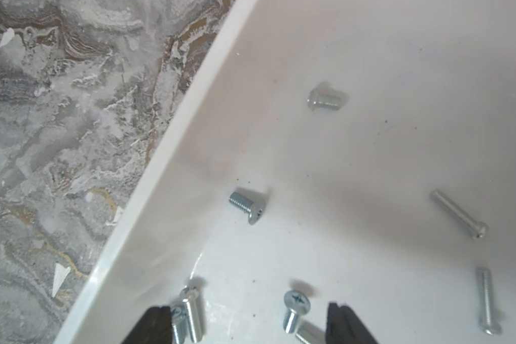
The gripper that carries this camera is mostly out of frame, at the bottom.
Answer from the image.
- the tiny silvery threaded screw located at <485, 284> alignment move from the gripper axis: 9.5 cm right, 2.7 cm down.
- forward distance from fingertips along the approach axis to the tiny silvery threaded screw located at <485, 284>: 3.6 cm.
